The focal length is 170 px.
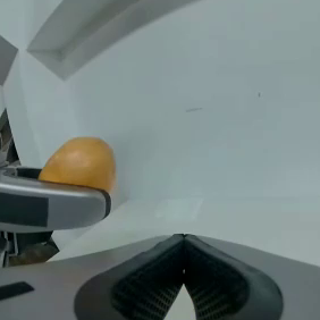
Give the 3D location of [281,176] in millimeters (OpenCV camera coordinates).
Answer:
(309, 47, 370)

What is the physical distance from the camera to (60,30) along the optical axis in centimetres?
52.4

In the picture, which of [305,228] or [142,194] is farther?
[142,194]

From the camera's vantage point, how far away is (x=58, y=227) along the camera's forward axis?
0.106 m

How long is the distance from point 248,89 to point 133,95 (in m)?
0.347

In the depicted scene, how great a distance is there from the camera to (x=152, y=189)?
2.015ft

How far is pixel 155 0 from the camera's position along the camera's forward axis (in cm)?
38.5

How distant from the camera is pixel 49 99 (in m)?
0.660

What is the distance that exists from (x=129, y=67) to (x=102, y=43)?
0.543 feet

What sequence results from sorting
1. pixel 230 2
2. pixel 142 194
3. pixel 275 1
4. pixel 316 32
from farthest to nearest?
pixel 142 194, pixel 230 2, pixel 275 1, pixel 316 32

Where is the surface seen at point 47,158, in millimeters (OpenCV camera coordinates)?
(-459, -2, 655)

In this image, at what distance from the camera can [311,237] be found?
24.5 cm

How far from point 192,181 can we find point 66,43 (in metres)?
0.778

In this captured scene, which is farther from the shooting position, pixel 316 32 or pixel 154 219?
pixel 154 219

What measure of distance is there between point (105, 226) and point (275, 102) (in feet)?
1.965

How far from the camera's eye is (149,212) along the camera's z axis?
55.1 centimetres

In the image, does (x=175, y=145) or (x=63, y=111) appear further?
(x=63, y=111)

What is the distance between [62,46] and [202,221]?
89.1 cm

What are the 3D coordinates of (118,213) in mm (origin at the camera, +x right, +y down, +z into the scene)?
(-147, 189, 598)

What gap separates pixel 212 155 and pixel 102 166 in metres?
0.374

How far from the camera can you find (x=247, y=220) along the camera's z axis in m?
0.370

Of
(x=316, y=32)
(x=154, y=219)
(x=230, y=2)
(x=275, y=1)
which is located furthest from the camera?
(x=154, y=219)

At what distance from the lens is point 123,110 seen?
573 mm
